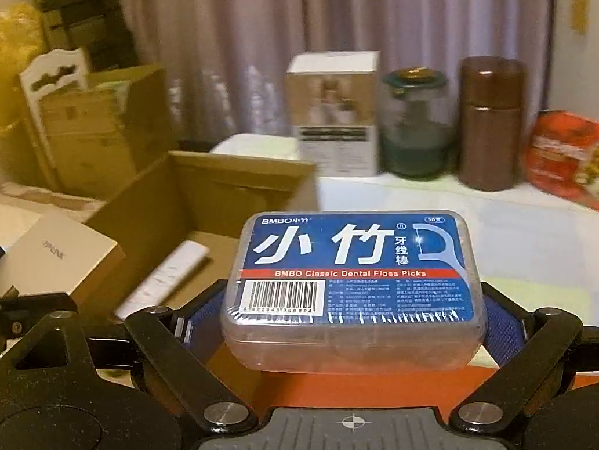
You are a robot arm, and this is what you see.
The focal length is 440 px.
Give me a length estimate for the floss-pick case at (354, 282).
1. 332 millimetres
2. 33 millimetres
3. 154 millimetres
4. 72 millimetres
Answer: 4
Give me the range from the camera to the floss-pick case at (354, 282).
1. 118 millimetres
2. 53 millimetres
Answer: 1
